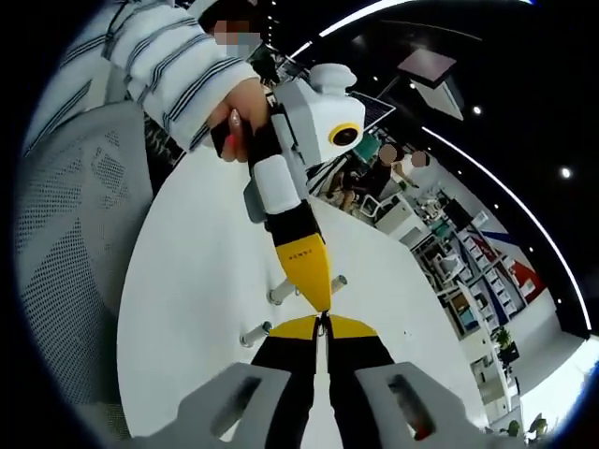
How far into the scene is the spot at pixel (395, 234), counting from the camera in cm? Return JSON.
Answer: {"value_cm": 351.7}
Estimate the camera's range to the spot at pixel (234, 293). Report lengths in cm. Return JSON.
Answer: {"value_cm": 24.8}
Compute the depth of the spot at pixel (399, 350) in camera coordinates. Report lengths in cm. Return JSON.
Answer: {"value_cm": 37.3}
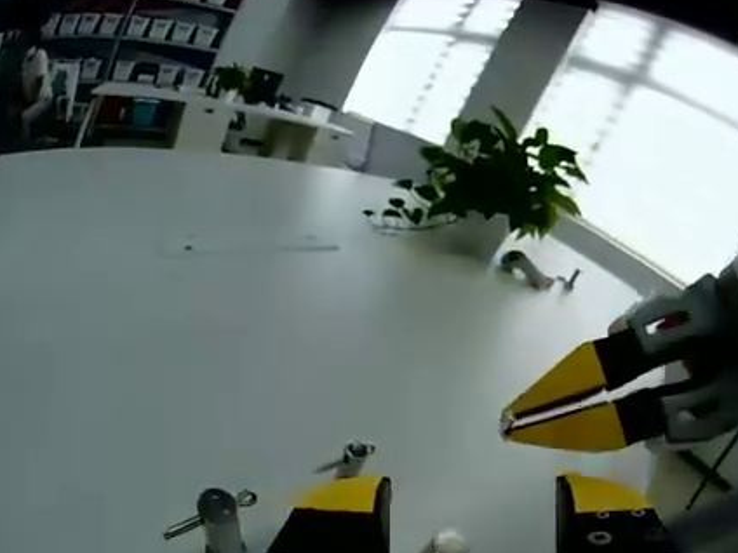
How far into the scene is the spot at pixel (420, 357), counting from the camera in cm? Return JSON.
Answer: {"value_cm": 40.8}
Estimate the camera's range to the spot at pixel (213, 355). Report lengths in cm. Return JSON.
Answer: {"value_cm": 30.7}
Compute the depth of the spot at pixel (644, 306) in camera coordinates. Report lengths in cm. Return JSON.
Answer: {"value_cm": 13.6}
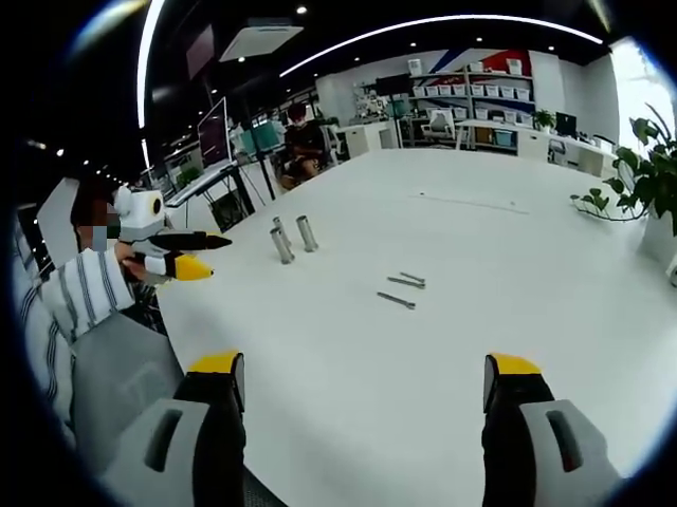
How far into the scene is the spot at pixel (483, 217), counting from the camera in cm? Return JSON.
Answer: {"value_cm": 38.2}
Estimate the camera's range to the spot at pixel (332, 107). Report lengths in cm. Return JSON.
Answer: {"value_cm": 503.8}
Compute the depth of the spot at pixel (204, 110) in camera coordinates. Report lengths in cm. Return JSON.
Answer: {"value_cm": 353.9}
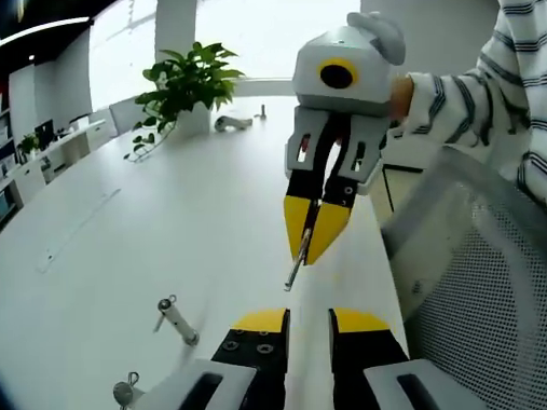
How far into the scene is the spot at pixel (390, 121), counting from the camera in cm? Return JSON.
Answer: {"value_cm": 16.2}
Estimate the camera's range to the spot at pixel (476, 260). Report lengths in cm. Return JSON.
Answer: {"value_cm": 16.9}
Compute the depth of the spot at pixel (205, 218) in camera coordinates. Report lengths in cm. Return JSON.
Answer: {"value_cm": 36.4}
